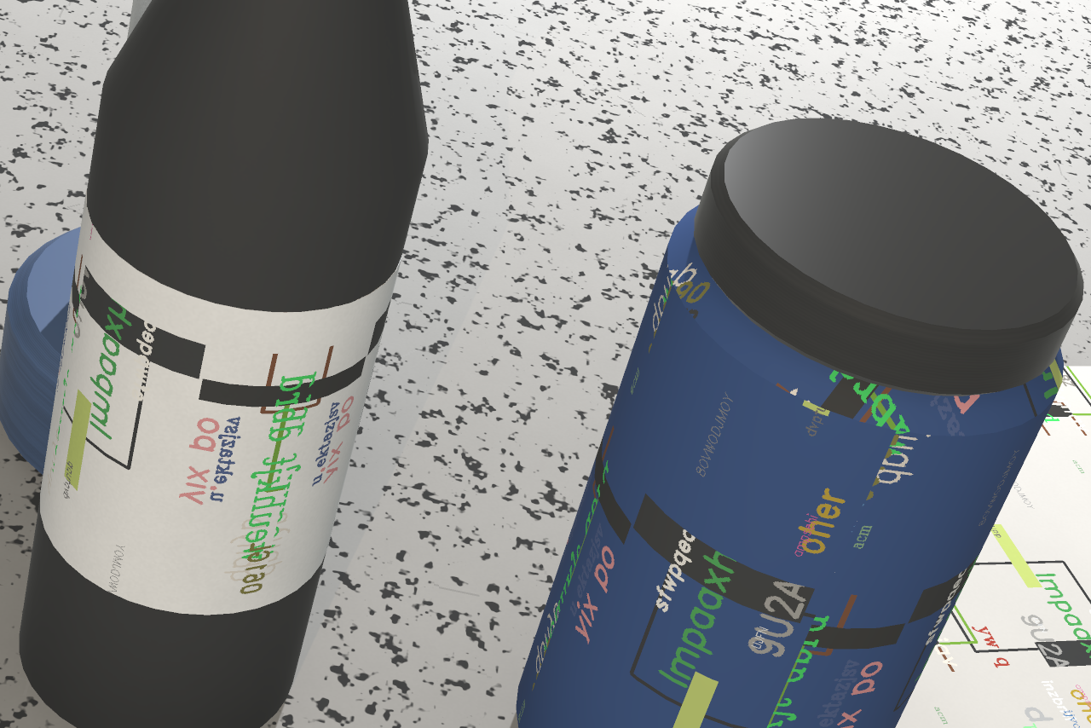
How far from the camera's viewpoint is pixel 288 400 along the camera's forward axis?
408 mm

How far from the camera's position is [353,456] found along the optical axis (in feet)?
1.807

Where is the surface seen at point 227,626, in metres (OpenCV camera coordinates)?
(-0.064, 0.053, 0.440)

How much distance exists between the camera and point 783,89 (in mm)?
773

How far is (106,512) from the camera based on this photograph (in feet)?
1.392

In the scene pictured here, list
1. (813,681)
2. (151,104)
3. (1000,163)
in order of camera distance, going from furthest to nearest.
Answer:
(1000,163) > (813,681) > (151,104)

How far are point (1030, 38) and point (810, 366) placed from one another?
1.662 ft

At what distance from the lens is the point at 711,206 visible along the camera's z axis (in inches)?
15.94

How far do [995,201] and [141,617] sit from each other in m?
0.186

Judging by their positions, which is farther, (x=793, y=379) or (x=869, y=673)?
(x=869, y=673)

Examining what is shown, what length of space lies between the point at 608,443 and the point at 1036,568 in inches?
6.18

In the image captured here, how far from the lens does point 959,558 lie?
1.386 feet

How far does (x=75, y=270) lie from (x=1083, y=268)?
1.334 feet

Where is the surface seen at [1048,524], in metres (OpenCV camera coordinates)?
(0.129, 0.041, 0.564)

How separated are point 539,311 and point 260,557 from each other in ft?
0.677

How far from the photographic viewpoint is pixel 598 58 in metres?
0.757

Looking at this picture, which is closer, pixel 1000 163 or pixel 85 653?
pixel 85 653

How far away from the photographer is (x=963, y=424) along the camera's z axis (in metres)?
0.395

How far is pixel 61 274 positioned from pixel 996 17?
47.0 centimetres

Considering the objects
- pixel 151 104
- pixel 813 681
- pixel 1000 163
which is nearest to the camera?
pixel 151 104

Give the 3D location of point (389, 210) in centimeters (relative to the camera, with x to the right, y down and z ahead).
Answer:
(-2.8, -2.7, 39.4)

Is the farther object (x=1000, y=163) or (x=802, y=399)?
(x=1000, y=163)

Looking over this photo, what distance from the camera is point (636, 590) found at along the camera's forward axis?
0.432 metres
